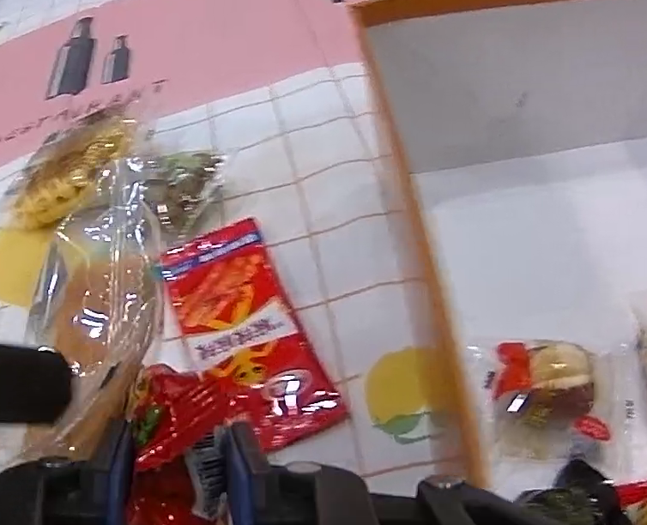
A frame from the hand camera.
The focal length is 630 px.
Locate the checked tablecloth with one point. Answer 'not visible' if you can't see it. [278, 118]
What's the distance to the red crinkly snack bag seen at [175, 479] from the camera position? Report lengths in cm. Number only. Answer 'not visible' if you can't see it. 11.9
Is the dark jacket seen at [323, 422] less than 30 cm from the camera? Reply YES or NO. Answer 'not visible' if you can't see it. not visible
